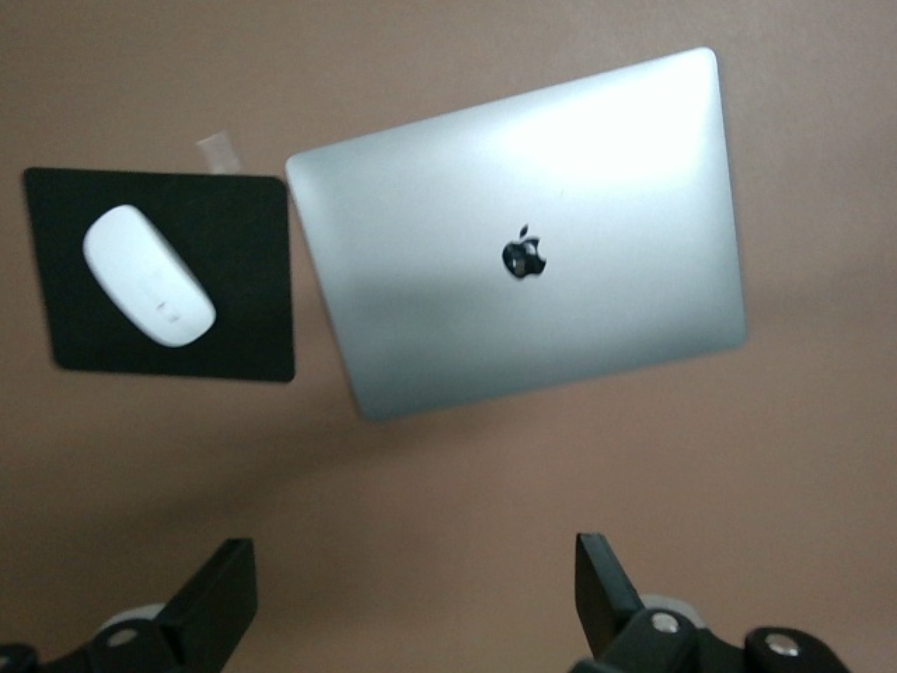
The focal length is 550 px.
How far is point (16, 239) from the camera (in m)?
0.421
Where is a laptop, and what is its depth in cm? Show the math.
Location: (537, 239)
Endpoints: (325, 299), (730, 194)
Size in pixels = sqrt((730 - 325)^2 + (299 - 194)^2) = 418 px
Actual size ≈ 30.4 cm
Depth = focal length * actual size / size in pixels = 550 * 30.4 / 418 = 40.0 cm
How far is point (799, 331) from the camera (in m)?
0.406
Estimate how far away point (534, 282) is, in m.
0.403
